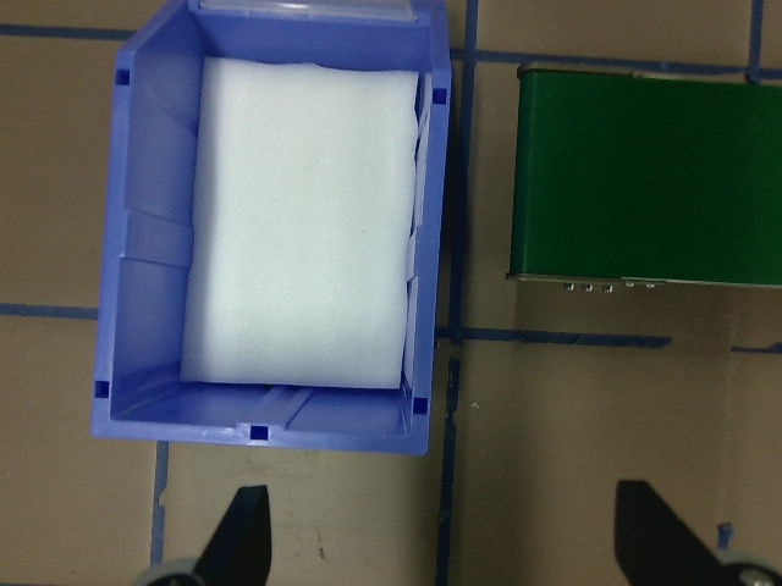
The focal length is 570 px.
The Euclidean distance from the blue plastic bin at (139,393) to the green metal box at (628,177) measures 0.372 m.
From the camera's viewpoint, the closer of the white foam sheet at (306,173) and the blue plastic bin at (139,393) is the blue plastic bin.
